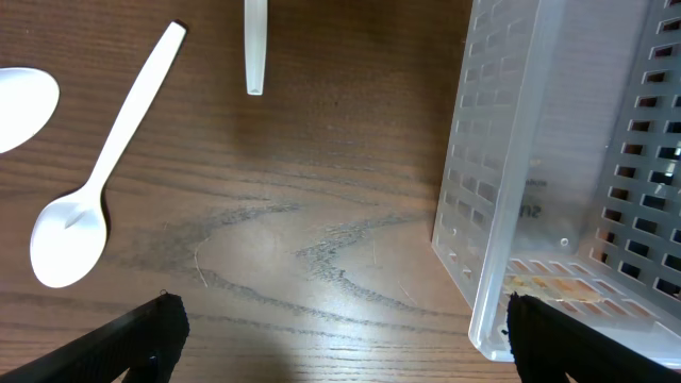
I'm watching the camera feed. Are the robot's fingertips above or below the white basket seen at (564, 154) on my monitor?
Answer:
below
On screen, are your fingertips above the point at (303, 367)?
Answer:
yes
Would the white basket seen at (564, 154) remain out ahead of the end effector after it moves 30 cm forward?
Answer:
no
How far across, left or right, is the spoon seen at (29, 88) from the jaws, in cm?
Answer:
16.1 cm left
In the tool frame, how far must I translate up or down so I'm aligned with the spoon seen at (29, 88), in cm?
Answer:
4.2 cm up
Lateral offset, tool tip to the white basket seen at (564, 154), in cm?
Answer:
13.8 cm right
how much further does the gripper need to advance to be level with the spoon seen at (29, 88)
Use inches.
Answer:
4.3 in
